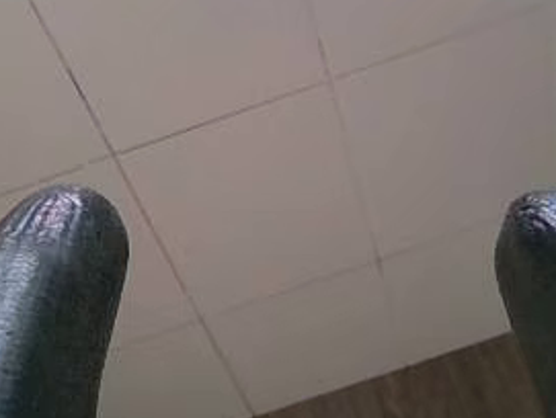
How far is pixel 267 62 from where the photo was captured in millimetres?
694

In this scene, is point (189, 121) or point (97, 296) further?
point (189, 121)

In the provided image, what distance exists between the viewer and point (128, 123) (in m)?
0.708

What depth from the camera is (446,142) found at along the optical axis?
0.806 meters

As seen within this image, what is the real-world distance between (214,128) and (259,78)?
0.062 meters

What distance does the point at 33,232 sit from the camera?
0.081 m

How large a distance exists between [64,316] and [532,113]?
2.574 ft

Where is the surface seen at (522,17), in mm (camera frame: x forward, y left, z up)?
(727, -213, 168)

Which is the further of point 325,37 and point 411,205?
point 411,205

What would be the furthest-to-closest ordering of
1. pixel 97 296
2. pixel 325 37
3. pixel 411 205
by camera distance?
pixel 411 205 > pixel 325 37 > pixel 97 296

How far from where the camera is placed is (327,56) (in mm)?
702

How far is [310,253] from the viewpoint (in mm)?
866

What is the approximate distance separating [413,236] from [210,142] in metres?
0.261

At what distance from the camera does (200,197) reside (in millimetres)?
785

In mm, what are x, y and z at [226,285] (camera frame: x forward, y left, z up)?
(872, 53, -78)

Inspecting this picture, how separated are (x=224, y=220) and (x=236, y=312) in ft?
0.446

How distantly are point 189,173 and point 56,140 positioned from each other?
12.4 cm

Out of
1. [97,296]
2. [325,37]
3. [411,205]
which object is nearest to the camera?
[97,296]

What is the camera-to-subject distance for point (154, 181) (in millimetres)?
760

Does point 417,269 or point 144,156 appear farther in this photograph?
point 417,269

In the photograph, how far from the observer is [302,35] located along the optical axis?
2.235ft

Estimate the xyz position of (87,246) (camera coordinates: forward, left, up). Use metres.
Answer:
(0.086, 0.019, -0.004)

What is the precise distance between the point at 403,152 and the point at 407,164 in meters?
0.018
